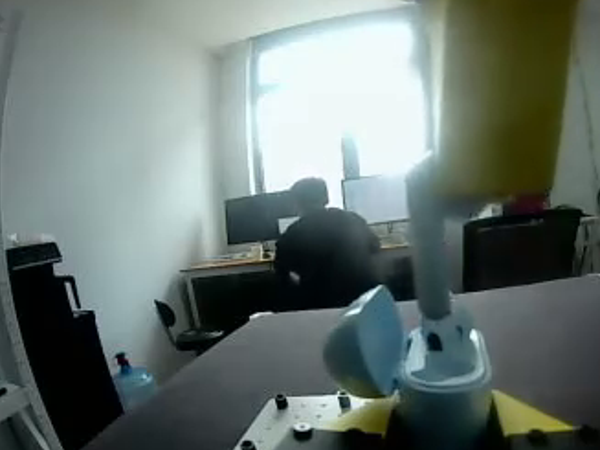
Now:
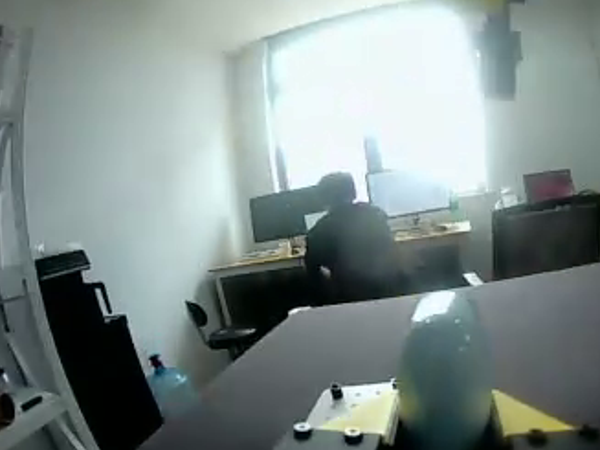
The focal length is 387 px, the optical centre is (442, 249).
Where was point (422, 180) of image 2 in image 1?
[398, 189]
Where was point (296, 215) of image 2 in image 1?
[269, 219]
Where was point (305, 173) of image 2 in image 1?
[280, 176]
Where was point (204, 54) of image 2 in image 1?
[189, 52]
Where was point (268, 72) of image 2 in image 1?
[252, 74]
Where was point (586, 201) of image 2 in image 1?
[561, 215]
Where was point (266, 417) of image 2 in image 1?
[215, 423]
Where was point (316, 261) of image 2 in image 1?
[286, 266]
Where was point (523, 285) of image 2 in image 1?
[491, 297]
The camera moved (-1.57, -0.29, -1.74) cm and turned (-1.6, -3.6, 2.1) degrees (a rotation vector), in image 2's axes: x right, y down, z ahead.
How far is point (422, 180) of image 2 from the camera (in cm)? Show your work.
Match in image 1: (398, 189)
Lens distortion: small
Corrected for the turn = (398, 189) rotated by (1.6, 3.6, -2.1) degrees = (420, 179)
Shift in x = 420 - 422 = -2 px, too small to triangulate
Depth by eye ≈ 249.7 cm
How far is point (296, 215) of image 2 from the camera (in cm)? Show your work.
Match in image 1: (269, 219)
Lens distortion: too large to triangulate
Depth by eye ≈ 253.5 cm
